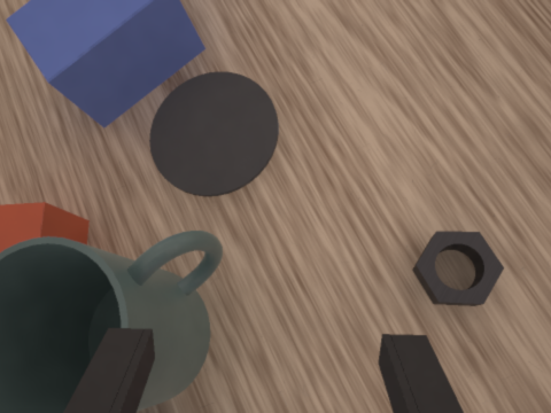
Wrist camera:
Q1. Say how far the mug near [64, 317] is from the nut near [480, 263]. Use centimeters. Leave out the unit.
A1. 23.7

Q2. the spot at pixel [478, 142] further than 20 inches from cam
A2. No

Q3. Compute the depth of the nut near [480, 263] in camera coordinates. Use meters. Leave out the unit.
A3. 0.255

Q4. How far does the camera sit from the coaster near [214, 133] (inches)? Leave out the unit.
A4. 12.4

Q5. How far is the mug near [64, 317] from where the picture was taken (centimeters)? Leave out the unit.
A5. 26.7

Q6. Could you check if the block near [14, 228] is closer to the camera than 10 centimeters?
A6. No

